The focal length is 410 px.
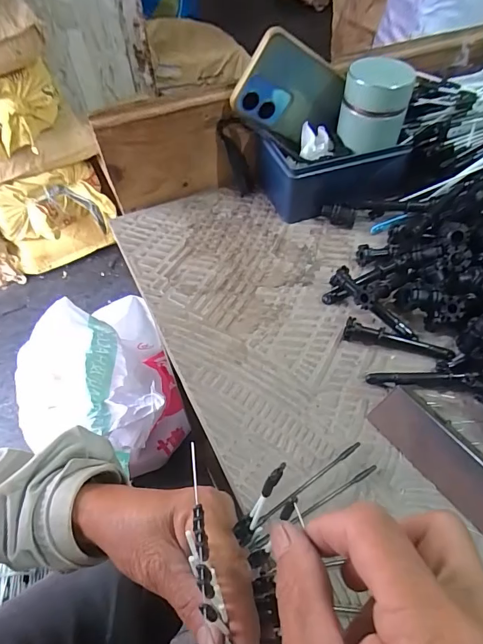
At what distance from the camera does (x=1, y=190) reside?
4.799 ft

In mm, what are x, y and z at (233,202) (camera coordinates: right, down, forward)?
(-9, -131, 495)

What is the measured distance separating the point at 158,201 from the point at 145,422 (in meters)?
0.31

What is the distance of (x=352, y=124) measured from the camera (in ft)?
1.48

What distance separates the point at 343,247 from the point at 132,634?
51.5cm

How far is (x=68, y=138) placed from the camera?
4.881 ft

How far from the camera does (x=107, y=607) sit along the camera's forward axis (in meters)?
0.42

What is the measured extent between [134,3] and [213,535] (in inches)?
87.82

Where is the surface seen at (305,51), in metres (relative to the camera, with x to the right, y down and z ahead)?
(0.061, -0.249, 0.427)

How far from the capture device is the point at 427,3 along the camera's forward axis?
163.7 cm

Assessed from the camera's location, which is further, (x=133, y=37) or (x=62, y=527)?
(x=133, y=37)

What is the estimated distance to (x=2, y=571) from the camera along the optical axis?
77.2cm

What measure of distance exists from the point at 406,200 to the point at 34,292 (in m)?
1.50

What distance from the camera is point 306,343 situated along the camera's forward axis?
0.36m

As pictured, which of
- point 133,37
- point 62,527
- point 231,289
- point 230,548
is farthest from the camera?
point 133,37

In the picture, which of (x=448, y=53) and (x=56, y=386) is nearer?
(x=448, y=53)

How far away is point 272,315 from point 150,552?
9.28 inches

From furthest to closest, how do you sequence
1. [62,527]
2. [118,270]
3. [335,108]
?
1. [118,270]
2. [335,108]
3. [62,527]

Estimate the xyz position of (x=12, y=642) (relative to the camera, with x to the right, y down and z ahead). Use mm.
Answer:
(-235, 330, 378)

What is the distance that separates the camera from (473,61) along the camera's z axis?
1.746 ft

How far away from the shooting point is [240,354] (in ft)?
1.17

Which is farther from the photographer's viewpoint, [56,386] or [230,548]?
[56,386]

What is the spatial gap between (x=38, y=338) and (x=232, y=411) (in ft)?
1.96
